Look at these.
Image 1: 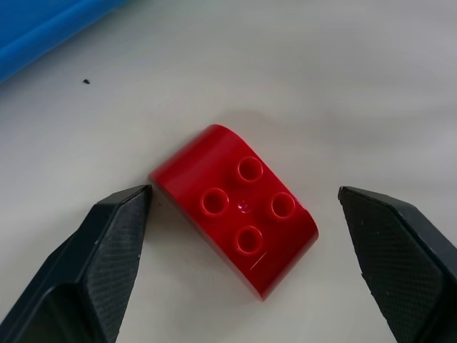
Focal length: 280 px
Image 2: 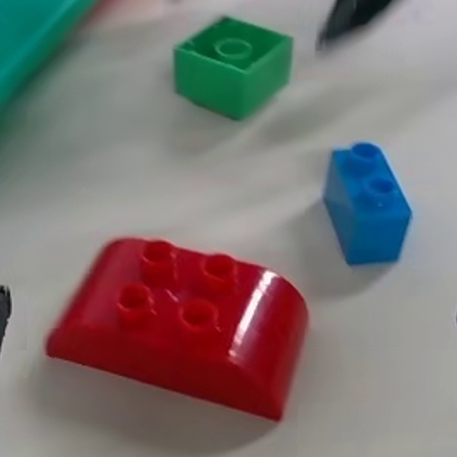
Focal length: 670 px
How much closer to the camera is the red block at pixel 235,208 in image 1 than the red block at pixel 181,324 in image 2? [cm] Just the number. 6.0
